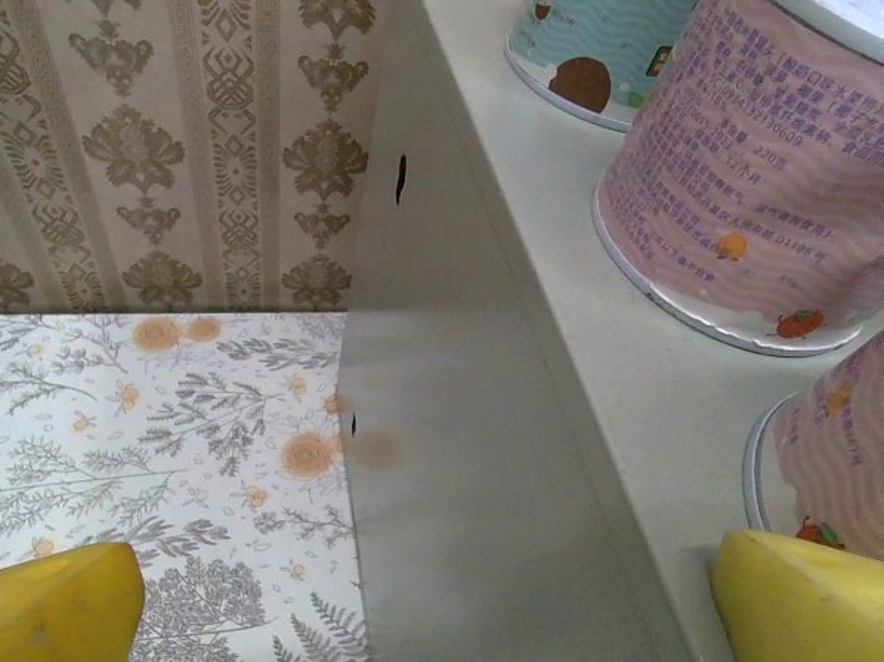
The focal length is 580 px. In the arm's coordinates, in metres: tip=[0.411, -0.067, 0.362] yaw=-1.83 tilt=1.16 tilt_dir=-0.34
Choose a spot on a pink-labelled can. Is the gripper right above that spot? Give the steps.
Pink-labelled can: pixel (738, 207)
Going straight down, the gripper lands: below the image
Gap right in the image ~ 0.055 m
Gap up in the image ~ 0.060 m
Image right, in the arm's axes = (cos(yaw), sin(yaw)) = (cos(-1.83), sin(-1.83)) = (-0.256, -0.967)
Image up, in the arm's axes = (-sin(yaw), cos(yaw)) = (0.967, -0.256)
Move = gap right * image right + gap up * image up = 0.055 * (-0.256, -0.967) + 0.060 * (0.967, -0.256) = (0.044, -0.069) m
New position = tip + move = (0.411, -0.067) + (0.044, -0.069) = (0.455, -0.136) m
Length of the move = sqrt(0.044**2 + (-0.069)**2) = 0.082 m
Lined up (within 0.02 m)? 0.082 >= 0.02, so no
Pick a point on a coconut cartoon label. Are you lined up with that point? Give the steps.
Coconut cartoon label: pixel (596, 55)
Going straight down, the gripper lands: below the image
Gap right in the image ~ 0.045 m
Gap up in the image ~ 0.141 m
Image right, in the arm's axes = (cos(yaw), sin(yaw)) = (cos(-1.83), sin(-1.83)) = (-0.256, -0.967)
Image up, in the arm's axes = (-sin(yaw), cos(yaw)) = (0.967, -0.256)
Move = gap right * image right + gap up * image up = 0.045 * (-0.256, -0.967) + 0.141 * (0.967, -0.256) = (0.125, -0.080) m
New position = tip + move = (0.411, -0.067) + (0.125, -0.080) = (0.536, -0.147) m
Length of the move = sqrt(0.125**2 + (-0.080)**2) = 0.148 m
Lined up (within 0.02 m)? 0.148 >= 0.02, so no
